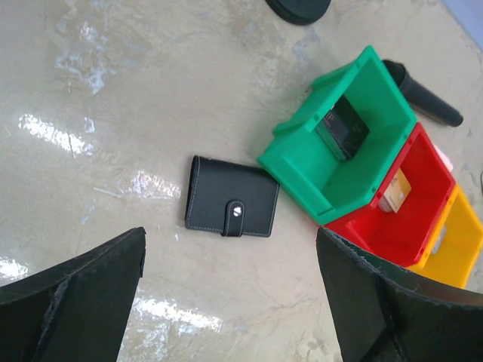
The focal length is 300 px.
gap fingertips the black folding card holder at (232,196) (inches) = 6.7
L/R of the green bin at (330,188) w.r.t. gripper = right
